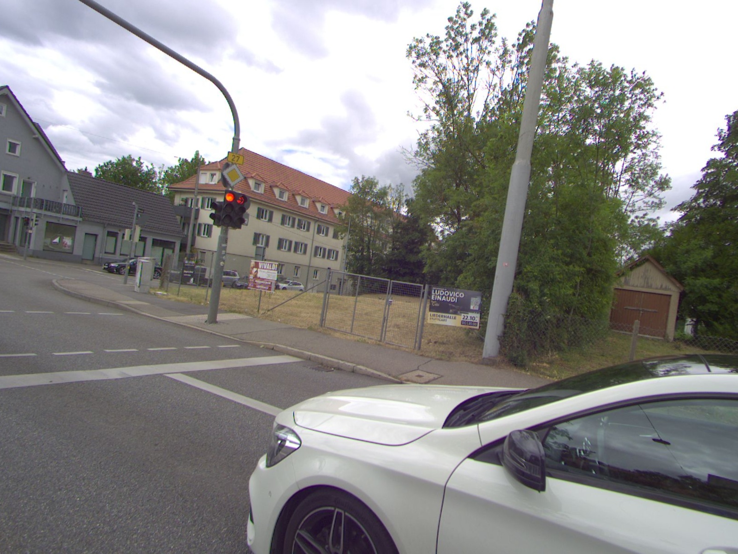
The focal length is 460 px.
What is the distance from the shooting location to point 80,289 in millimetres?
15822

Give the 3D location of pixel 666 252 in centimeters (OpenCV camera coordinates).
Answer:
(1443, -113, 2124)

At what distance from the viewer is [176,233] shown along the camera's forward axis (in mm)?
45104

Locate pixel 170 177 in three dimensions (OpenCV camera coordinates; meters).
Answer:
(-25.12, -12.13, 60.11)

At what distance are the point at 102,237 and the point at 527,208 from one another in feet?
129

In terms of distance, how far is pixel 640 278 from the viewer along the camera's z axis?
21067 mm

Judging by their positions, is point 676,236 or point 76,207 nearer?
point 676,236

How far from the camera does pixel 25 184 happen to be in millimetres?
38746

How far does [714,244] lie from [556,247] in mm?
13719

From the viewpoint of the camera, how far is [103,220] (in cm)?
3949

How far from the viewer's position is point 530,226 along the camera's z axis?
37.5ft

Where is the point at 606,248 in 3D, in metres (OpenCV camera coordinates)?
(6.54, -0.75, 12.15)

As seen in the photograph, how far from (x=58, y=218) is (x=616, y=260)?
39.2m

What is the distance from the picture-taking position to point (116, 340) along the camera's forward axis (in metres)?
8.26

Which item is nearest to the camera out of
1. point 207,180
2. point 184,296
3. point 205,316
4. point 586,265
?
point 586,265

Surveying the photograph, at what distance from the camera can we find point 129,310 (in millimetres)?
12456

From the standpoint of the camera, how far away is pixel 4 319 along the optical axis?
8932mm

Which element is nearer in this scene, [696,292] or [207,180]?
[696,292]

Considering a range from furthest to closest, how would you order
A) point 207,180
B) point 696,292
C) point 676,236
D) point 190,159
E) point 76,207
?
point 190,159, point 207,180, point 76,207, point 676,236, point 696,292

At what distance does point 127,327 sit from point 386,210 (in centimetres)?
3616

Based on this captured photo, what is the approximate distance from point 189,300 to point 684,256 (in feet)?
68.9

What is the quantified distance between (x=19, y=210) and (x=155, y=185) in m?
17.0

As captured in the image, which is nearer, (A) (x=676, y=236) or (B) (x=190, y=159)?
(A) (x=676, y=236)
